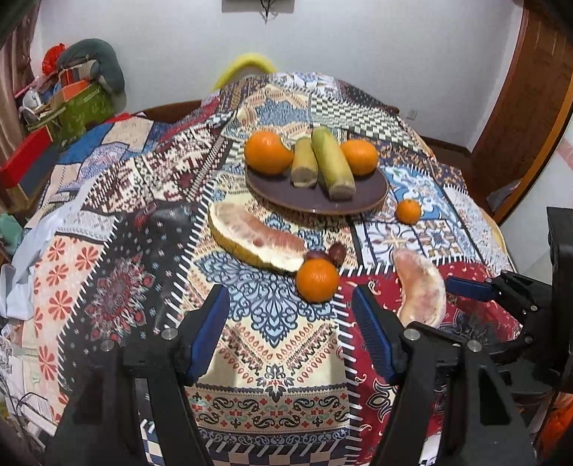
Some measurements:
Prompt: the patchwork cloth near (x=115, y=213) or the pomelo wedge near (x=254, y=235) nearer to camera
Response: Closer: the pomelo wedge

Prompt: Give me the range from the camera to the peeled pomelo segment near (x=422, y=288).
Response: Its depth is about 18.6 cm.

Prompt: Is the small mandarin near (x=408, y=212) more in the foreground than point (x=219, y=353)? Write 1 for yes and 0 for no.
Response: 0

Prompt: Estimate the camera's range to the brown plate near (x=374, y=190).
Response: About 28.8 cm.

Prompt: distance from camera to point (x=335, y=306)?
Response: The camera is 18.9 cm from point (x=335, y=306).

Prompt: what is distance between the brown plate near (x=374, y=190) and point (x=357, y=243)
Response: The distance is about 9.1 cm.

